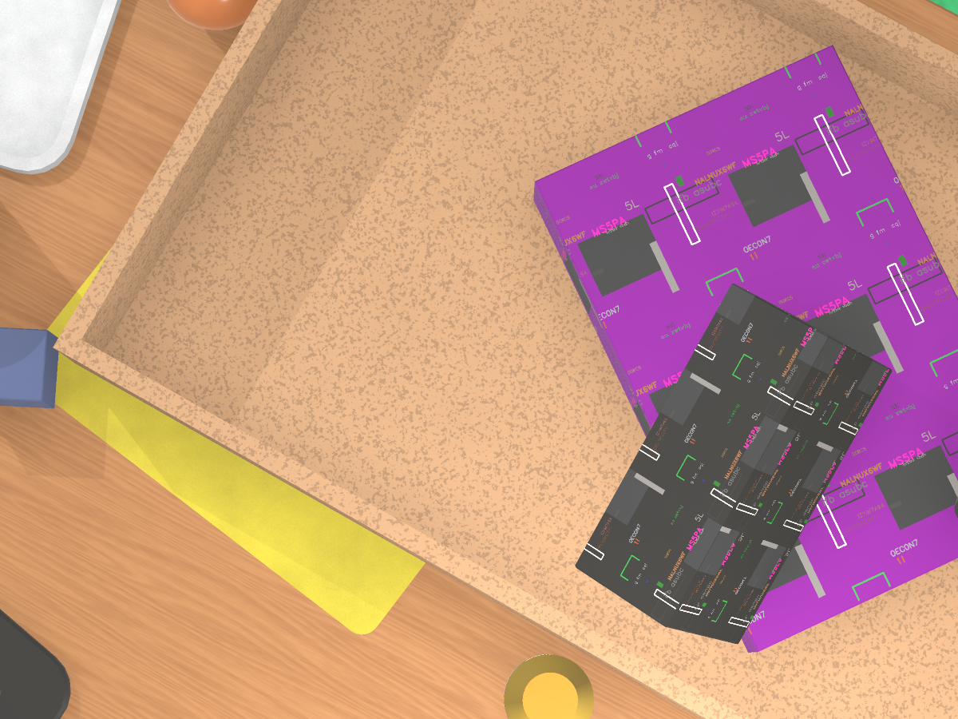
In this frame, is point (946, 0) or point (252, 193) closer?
point (252, 193)

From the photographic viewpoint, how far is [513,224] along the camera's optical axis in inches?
58.28

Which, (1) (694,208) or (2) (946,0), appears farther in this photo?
(2) (946,0)

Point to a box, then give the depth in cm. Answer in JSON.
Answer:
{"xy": [813, 250], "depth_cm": 141.8}

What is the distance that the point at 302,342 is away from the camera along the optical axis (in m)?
1.47

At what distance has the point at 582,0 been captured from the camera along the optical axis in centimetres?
149.7

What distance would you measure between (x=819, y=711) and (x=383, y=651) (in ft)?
0.84

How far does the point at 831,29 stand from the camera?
1.46m

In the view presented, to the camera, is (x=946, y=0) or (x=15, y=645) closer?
(x=15, y=645)

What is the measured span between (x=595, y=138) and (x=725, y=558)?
0.960ft

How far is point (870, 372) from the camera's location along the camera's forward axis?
135.8 centimetres

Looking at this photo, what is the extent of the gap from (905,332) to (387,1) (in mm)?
370

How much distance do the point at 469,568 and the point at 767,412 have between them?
196 mm

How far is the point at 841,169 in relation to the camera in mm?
1423

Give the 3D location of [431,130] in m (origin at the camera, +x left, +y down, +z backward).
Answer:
(0.029, -0.137, -1.488)

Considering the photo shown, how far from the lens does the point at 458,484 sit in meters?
1.46

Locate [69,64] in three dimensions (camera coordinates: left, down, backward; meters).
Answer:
(0.247, -0.178, -1.495)

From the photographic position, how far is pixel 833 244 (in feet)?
4.65
